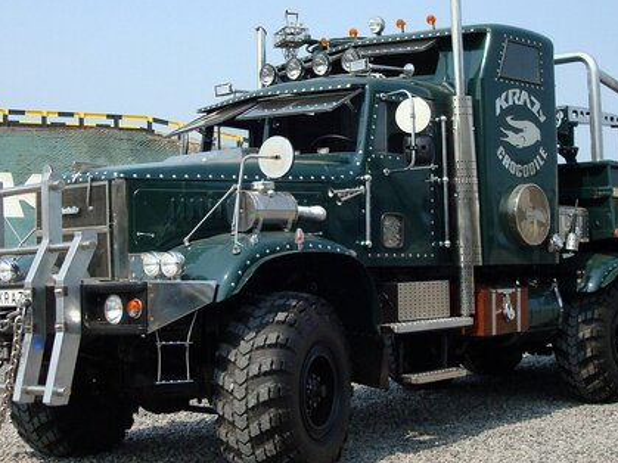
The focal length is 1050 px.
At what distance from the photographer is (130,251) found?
6.55 m

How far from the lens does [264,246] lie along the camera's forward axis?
6.37 m

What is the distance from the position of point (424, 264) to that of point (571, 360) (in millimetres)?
2135

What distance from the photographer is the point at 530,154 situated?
9.21 metres

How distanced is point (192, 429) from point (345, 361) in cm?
227

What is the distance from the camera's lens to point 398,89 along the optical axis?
26.6ft

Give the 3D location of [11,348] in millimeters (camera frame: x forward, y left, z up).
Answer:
(6422, 1817, -715)

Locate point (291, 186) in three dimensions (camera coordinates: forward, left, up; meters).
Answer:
(7.22, 0.12, 0.31)

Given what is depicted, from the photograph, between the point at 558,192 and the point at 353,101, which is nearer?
the point at 353,101

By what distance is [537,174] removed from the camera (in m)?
9.31

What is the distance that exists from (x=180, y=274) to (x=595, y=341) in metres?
4.76

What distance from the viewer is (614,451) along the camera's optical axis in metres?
7.09

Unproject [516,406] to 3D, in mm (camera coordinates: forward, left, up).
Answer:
(9553, -1888, -1587)

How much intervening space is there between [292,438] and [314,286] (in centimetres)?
142

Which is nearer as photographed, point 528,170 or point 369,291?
point 369,291

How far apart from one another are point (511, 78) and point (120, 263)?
4116 millimetres

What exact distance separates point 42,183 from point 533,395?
579 cm

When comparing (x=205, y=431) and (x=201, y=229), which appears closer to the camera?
(x=201, y=229)

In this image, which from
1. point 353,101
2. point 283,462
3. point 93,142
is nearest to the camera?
point 283,462

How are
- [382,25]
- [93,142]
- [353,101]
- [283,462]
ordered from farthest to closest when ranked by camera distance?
[93,142], [382,25], [353,101], [283,462]

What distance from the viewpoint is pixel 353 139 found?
786 centimetres

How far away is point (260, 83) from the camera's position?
9345 millimetres

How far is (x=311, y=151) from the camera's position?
26.4 feet
